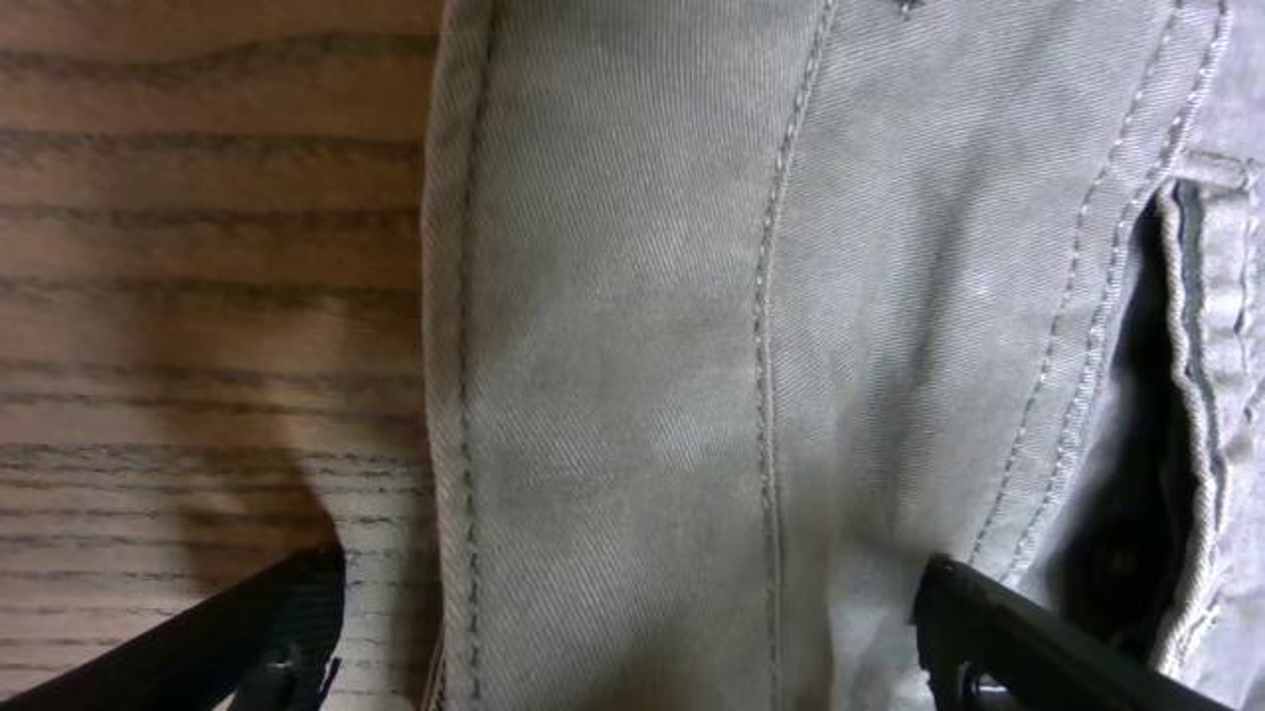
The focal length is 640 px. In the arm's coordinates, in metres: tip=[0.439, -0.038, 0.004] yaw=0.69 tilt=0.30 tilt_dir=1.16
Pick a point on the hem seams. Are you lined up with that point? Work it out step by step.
Hem seams: pixel (763, 356)
Where the gripper would land: (629, 584)
Gap right in the picture ≈ 0.020 m
Gap up in the picture ≈ 0.034 m
Picture right, in the arm's axes = (cos(yaw), sin(yaw)) = (cos(0.69), sin(0.69)) = (0.771, 0.637)
Picture up, in the arm's axes = (-sin(yaw), cos(yaw)) = (-0.637, 0.771)
Move = gap right × picture right + gap up × picture up = 0.020 × (0.771, 0.637) + 0.034 × (-0.637, 0.771) = (-0.006, 0.039) m
New position = tip + move = (0.439, -0.038) + (-0.006, 0.039) = (0.433, 0.001) m
Length of the move = √((-0.006)² + 0.039²) = 0.039 m
Lined up (within 0.02 m)? 0.039 ≥ 0.02, so no
